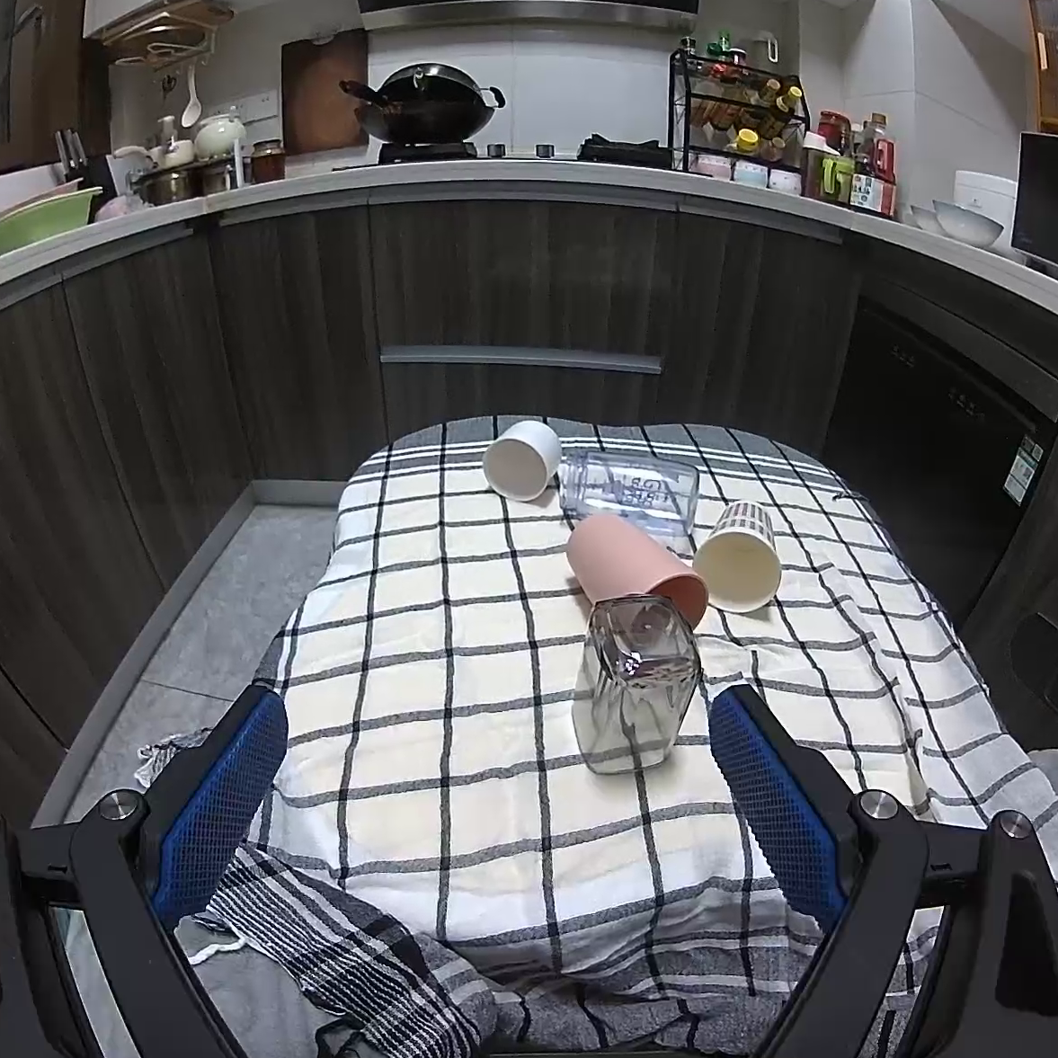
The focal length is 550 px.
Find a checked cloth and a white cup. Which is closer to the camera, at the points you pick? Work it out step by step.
Checked cloth: pixel (437, 863), depth ≈ 26.6 cm
White cup: pixel (521, 461), depth ≈ 53.4 cm
Comparison: 26.6 < 53.4
Answer: checked cloth
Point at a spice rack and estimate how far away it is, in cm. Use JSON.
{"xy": [716, 96], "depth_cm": 98.5}
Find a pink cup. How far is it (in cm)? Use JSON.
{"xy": [617, 558], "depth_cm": 38.8}
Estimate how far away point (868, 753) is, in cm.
30.5
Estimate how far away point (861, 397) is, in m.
0.923
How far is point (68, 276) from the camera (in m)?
0.609
